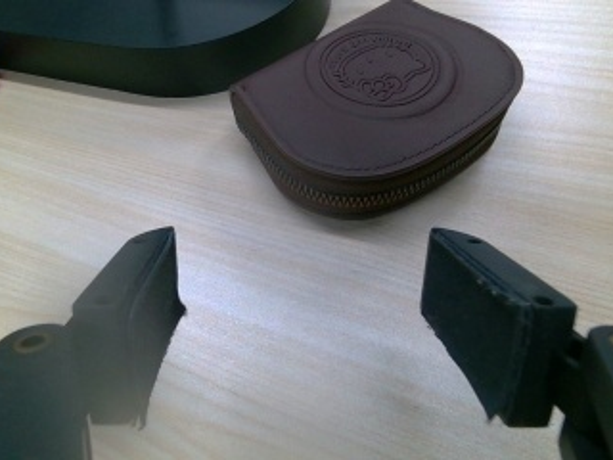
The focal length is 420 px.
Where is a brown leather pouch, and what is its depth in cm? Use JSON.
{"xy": [370, 115], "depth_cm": 15.4}
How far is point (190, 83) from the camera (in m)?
0.21
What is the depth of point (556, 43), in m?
0.20
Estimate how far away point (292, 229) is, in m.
0.17
